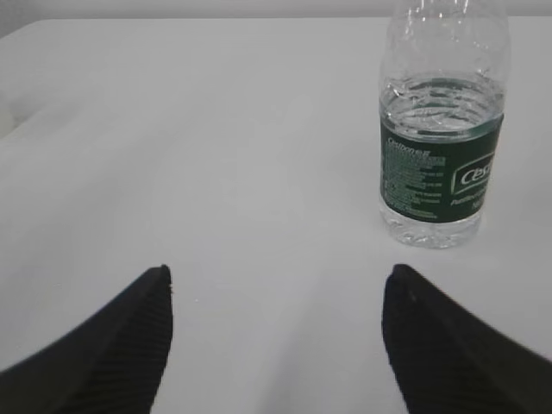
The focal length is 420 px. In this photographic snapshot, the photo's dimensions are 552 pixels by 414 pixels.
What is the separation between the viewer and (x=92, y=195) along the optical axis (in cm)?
35.1

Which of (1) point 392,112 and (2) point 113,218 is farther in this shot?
(2) point 113,218

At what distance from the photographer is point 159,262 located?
284mm

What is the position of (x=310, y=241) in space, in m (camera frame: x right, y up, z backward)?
(0.022, -0.033, -0.276)

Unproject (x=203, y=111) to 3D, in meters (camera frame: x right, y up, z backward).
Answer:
(-0.076, 0.081, -0.430)

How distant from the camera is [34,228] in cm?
33.0

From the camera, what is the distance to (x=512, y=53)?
41.1cm

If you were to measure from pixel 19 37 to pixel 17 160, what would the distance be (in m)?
0.44

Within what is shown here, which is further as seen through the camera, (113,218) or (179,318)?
(113,218)

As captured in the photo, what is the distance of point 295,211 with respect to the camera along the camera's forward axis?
29.9 cm

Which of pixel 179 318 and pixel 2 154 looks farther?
pixel 2 154

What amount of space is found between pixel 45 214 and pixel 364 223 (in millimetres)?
251

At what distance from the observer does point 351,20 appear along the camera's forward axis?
1.792 ft

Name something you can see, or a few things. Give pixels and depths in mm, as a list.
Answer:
- bottle [441,147]: 204 mm

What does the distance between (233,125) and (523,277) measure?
0.27 metres

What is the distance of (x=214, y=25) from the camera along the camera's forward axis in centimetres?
61.8

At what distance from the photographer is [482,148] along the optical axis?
0.21 meters

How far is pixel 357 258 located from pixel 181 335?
113mm
